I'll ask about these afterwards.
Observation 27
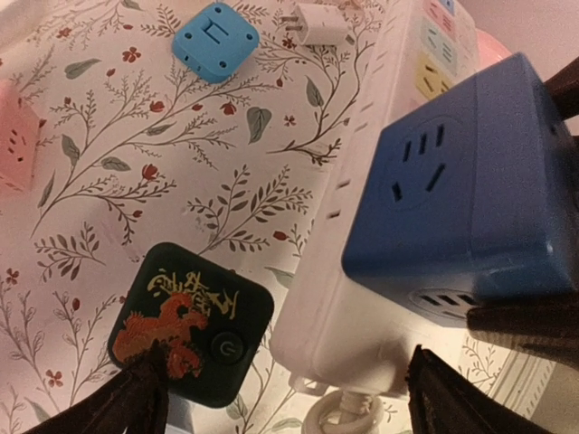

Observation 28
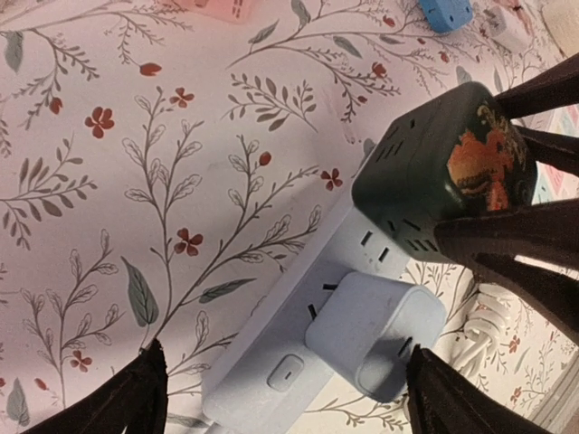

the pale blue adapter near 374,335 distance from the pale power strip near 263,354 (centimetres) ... 5
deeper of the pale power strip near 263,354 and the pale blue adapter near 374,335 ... pale power strip
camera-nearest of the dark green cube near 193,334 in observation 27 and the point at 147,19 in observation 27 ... dark green cube near 193,334 in observation 27
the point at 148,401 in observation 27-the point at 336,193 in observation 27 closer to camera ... point at 148,401 in observation 27
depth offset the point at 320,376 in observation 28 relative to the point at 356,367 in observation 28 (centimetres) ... 4
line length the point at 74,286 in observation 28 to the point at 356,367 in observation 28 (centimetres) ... 13
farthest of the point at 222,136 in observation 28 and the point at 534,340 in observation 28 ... point at 534,340 in observation 28
